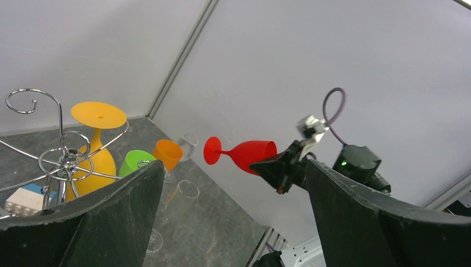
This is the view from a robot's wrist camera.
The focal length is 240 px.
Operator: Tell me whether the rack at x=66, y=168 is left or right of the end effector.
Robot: My answer: left.
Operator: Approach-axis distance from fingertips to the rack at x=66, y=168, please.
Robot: The rack at x=66, y=168: 69 mm.
